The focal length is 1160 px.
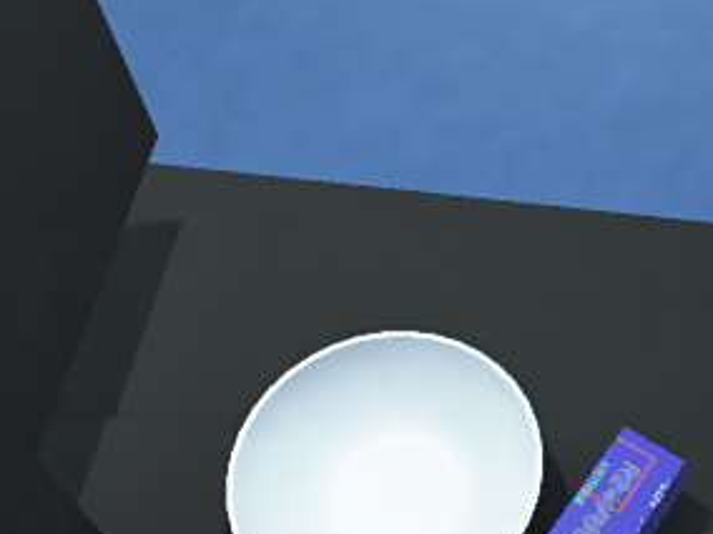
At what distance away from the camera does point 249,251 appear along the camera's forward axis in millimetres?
800

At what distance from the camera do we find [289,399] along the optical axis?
0.689 meters

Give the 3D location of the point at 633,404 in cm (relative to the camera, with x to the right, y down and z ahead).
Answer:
(16.6, 8.3, 68.3)

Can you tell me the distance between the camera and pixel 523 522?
0.607 meters

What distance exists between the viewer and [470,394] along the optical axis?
68.3 centimetres

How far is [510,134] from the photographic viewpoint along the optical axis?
76.89 inches

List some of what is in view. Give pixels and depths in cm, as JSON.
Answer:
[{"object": "bowl", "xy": [385, 477], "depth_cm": 68.2}]

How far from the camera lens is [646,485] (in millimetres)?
614

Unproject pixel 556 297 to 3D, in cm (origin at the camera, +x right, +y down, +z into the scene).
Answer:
(12.8, 2.0, 73.7)

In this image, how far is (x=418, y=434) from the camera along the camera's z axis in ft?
2.274

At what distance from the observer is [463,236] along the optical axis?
2.552 ft
